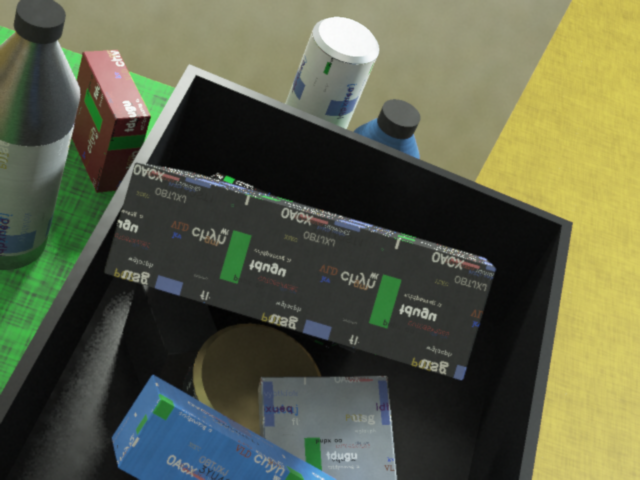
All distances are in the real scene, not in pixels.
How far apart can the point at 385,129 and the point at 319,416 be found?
0.278m

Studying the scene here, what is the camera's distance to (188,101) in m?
0.969

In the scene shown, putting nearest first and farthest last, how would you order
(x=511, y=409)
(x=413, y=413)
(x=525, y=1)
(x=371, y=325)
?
(x=371, y=325) → (x=511, y=409) → (x=413, y=413) → (x=525, y=1)

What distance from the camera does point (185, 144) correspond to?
996 millimetres

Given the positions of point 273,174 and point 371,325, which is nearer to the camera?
point 371,325

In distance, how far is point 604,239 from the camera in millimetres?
2223

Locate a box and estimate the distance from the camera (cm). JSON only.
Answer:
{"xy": [301, 268], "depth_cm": 73.7}

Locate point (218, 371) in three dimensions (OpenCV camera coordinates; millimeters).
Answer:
(-62, 80, 814)

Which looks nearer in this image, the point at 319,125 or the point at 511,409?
the point at 511,409

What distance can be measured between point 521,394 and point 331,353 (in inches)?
6.26

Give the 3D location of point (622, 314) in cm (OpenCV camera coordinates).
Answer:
(47.9, 11.8, 210.8)

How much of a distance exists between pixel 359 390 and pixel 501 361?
20.8 centimetres

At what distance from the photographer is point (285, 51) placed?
1446mm

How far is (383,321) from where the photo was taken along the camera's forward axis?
73.3 cm

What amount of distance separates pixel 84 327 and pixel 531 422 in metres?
0.307

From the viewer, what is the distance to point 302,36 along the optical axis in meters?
1.429

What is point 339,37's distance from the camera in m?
1.010

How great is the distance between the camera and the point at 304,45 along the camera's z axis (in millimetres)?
1436
